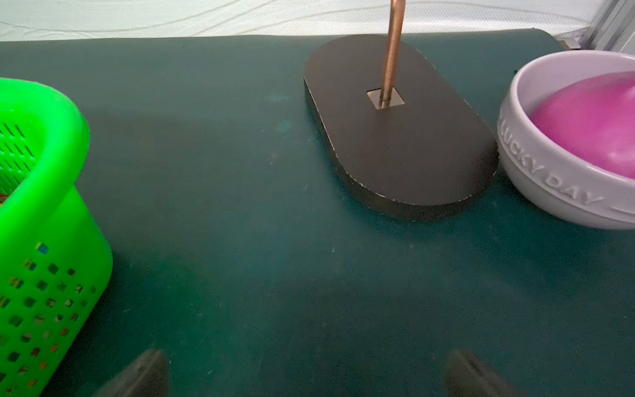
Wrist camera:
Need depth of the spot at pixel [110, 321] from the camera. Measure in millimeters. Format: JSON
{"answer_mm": 167}
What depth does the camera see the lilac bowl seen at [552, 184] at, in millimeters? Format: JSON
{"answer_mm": 175}
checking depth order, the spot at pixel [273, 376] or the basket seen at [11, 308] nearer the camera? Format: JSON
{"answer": "basket seen at [11, 308]"}
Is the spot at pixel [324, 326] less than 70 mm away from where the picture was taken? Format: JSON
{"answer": false}
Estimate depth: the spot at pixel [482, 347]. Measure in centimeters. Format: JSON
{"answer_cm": 16.8}
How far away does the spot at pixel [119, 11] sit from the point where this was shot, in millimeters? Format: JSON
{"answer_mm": 387}
